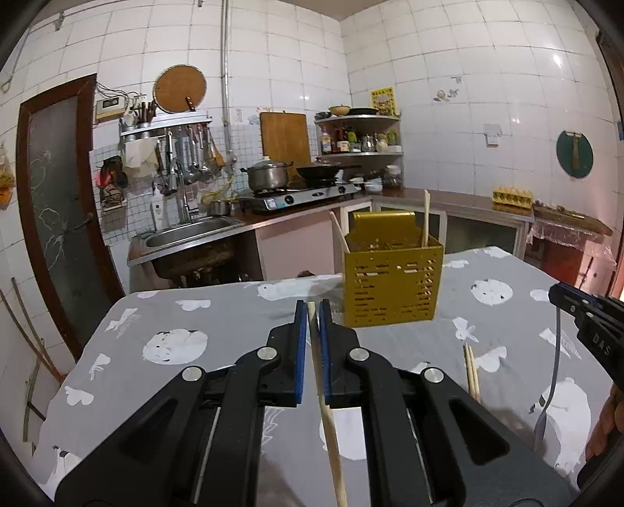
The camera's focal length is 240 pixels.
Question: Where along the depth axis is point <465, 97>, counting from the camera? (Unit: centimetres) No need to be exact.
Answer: about 129 cm

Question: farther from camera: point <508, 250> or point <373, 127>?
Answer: point <373, 127>

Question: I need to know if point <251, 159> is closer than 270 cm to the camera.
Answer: yes

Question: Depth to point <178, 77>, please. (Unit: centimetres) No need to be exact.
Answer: about 108 cm

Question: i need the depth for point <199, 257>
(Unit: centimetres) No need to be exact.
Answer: about 104 cm

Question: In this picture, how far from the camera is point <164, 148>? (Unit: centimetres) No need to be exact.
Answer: about 116 cm

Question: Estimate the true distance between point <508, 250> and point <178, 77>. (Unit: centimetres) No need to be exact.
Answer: about 226 cm

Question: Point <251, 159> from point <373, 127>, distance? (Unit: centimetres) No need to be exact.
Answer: about 114 cm

